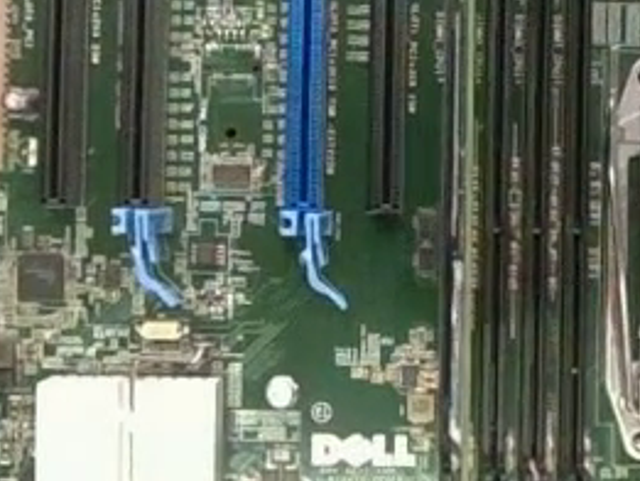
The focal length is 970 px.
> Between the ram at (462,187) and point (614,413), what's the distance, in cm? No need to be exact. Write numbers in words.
seven centimetres
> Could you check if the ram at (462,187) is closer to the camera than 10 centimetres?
no
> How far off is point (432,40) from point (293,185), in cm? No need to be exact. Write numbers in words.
five centimetres
